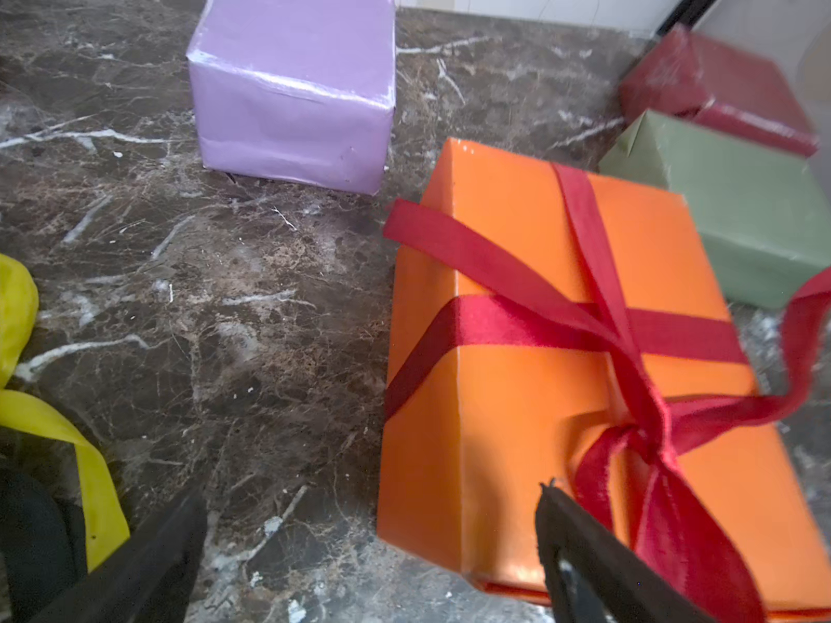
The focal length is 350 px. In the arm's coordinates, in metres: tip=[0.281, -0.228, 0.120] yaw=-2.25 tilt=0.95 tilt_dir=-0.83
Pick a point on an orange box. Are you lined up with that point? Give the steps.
Orange box: at (509, 430)
Spot straight below the gripper: (325, 503)
Offset right in the image ≈ 0.050 m
Offset up in the image ≈ 0.021 m
Image right, in the arm's axes = (cos(yaw), sin(yaw)) = (cos(-2.25), sin(-2.25)) = (-0.628, -0.778)
Image up, in the arm's axes = (-sin(yaw), cos(yaw)) = (0.778, -0.628)
Move = offset right × image right + offset up × image up = 0.050 × (-0.628, -0.778) + 0.021 × (0.778, -0.628) = (-0.015, -0.052) m
New position = tip + move = (0.281, -0.228) + (-0.015, -0.052) = (0.266, -0.280) m
Distance to move = √((-0.015)² + (-0.052)²) = 0.054 m
Lined up (within 0.02 m)? 0.054 ≥ 0.02, so no
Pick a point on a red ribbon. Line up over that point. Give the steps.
Red ribbon: at (485, 322)
Spot straight below the gripper: (325, 503)
Offset right in the image ≈ 0.046 m
Offset up in the image ≈ 0.058 m
Image right, in the arm's axes = (cos(yaw), sin(yaw)) = (cos(-2.25), sin(-2.25)) = (-0.628, -0.778)
Image up, in the arm's axes = (-sin(yaw), cos(yaw)) = (0.778, -0.628)
Move = offset right × image right + offset up × image up = 0.046 × (-0.628, -0.778) + 0.058 × (0.778, -0.628) = (0.016, -0.072) m
New position = tip + move = (0.281, -0.228) + (0.016, -0.072) = (0.297, -0.300) m
Distance to move = √(0.016² + (-0.072)²) = 0.074 m
Already lined up (within 0.02 m)? 0.074 ≥ 0.02, so no
